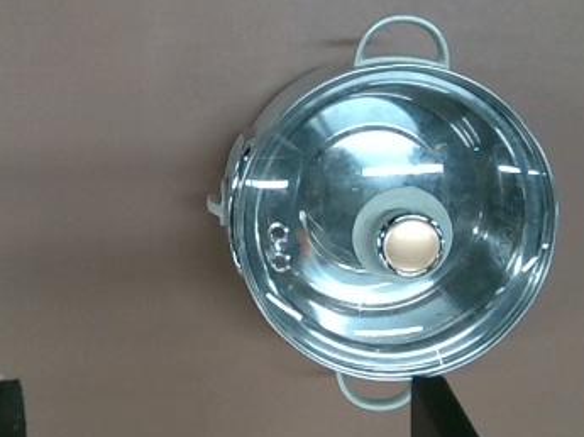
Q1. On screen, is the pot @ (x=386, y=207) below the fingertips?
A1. no

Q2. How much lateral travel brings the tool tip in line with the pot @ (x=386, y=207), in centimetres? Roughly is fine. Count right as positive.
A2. 10

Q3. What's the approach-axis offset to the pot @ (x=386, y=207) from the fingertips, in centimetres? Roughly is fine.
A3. 29

